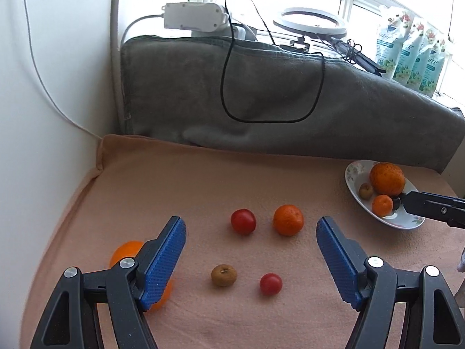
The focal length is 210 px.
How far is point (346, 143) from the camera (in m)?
0.366
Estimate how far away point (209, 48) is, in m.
0.291
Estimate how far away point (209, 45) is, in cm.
29.1
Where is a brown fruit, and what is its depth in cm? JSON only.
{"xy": [223, 275], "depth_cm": 19.5}
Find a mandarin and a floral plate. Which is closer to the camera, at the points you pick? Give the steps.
Mandarin: pixel (288, 219), depth ~ 25.5 cm
Floral plate: pixel (354, 175), depth ~ 36.0 cm
Comparison: 25.5 < 36.0
Answer: mandarin
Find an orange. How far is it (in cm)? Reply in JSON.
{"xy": [125, 251], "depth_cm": 16.1}
